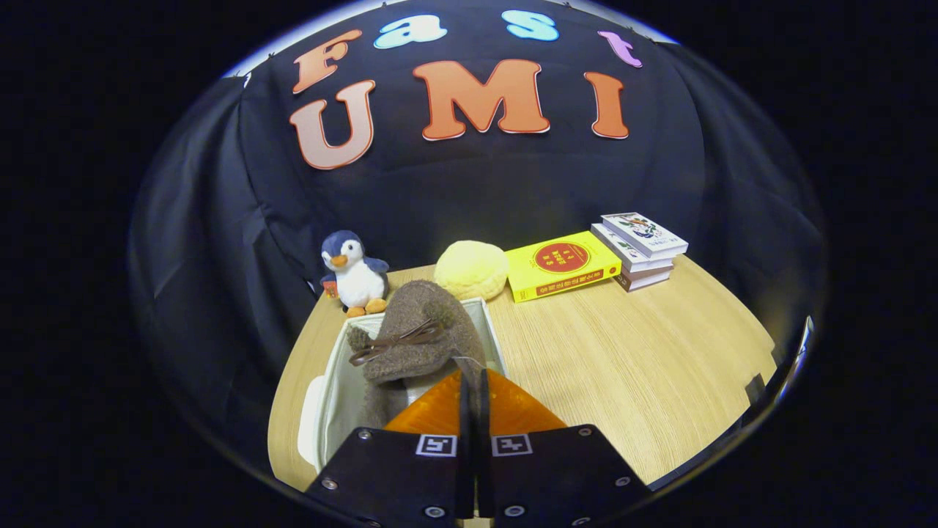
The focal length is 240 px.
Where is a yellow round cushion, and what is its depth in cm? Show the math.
Position in the image: (471, 269)
Edge pixels: (436, 263), (507, 278)
Apparent size = sqrt((507 - 436)^2 + (278 - 263)^2) = 73 px
True size ≈ 14.8 cm
Depth = focal length * true size / apparent size = 240 * 14.8 / 73 = 48.7 cm
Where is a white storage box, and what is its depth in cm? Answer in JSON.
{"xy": [333, 381], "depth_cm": 20.1}
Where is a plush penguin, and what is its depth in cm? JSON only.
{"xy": [353, 273], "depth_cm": 46.8}
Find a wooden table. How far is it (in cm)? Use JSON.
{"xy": [623, 359], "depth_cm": 33.3}
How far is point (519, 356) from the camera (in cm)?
37.9
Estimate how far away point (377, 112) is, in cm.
48.4
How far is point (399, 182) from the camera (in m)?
0.623
